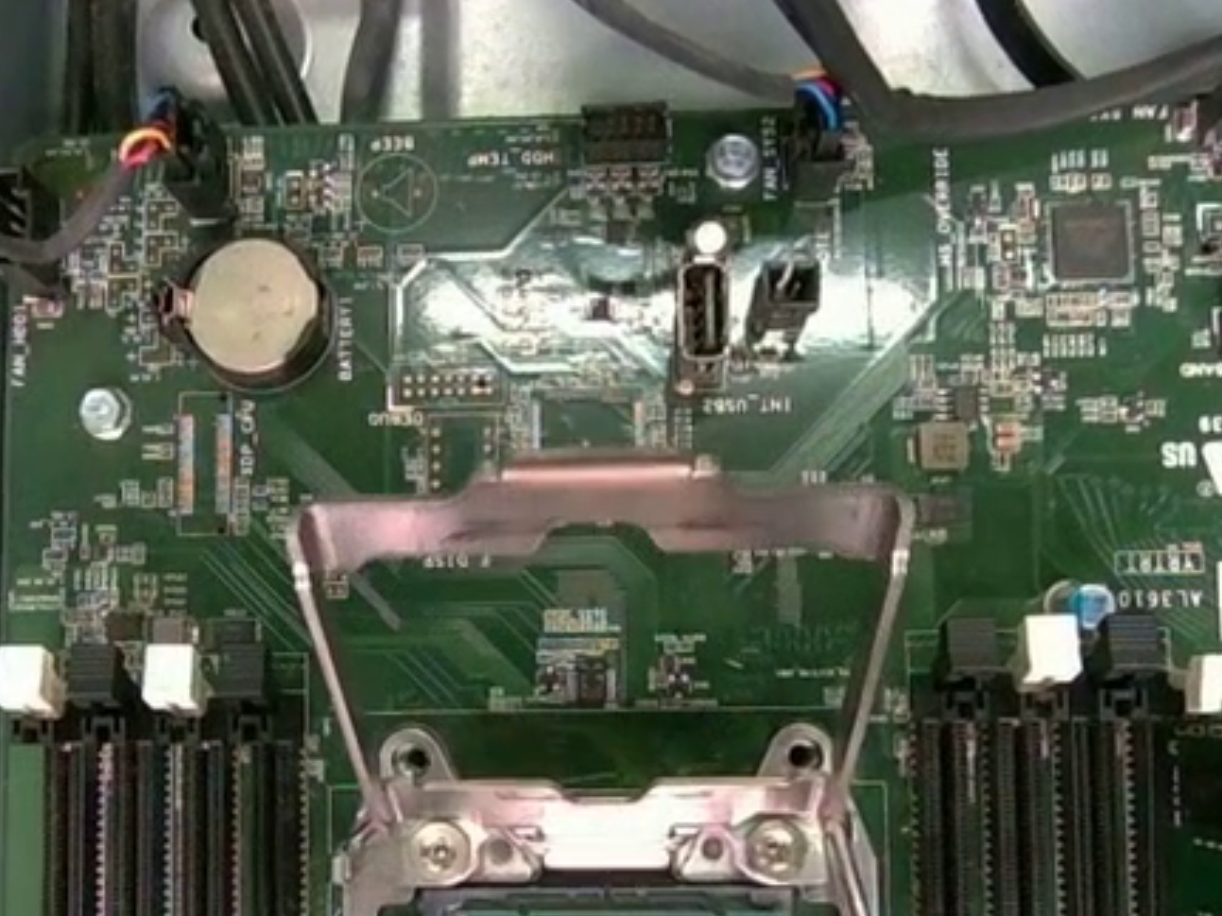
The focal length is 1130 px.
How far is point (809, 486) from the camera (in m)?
0.162
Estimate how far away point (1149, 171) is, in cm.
16.3
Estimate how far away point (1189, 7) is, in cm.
17.7
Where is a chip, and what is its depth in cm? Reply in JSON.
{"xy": [1092, 236], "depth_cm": 16.3}
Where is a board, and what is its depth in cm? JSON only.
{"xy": [1019, 353], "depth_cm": 16.3}
